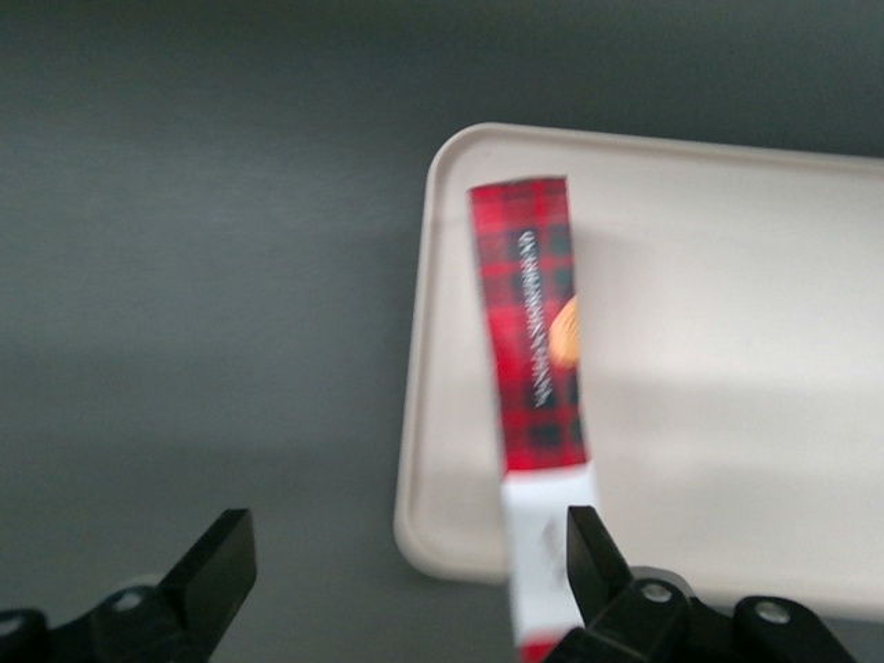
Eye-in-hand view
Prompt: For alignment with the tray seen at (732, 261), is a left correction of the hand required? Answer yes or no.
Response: no

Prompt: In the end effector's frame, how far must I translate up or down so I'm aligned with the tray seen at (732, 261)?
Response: 71 millimetres up

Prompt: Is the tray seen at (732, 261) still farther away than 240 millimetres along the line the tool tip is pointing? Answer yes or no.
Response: no

